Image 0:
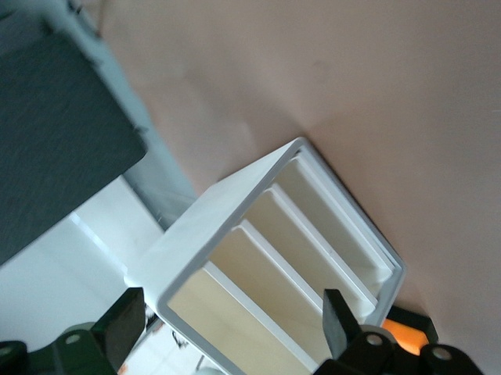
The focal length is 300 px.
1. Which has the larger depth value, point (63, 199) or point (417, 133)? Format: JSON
{"value": "point (63, 199)"}
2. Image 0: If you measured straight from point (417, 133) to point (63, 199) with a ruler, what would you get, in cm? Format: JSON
{"value_cm": 278.9}
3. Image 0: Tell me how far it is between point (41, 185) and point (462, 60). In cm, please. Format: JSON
{"value_cm": 278.9}
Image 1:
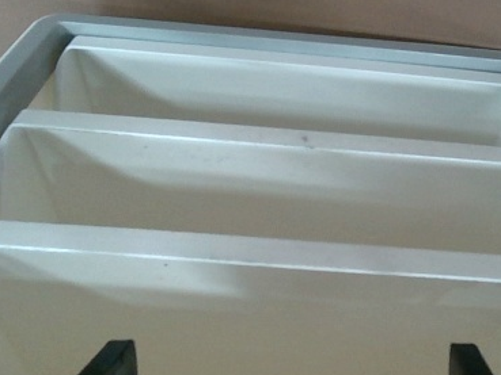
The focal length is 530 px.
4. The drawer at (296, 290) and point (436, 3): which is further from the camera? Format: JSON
{"value": "point (436, 3)"}
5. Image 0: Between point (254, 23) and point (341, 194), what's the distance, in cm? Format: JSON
{"value_cm": 26.0}
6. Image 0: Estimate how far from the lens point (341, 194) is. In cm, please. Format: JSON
{"value_cm": 45.1}
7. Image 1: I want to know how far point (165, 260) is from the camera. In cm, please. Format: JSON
{"value_cm": 19.5}
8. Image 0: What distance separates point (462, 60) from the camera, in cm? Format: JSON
{"value_cm": 25.8}
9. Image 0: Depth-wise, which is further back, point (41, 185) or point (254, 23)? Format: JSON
{"value": "point (41, 185)"}
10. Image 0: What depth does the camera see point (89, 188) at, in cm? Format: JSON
{"value_cm": 261.8}
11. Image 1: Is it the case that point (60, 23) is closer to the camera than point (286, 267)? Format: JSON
{"value": false}
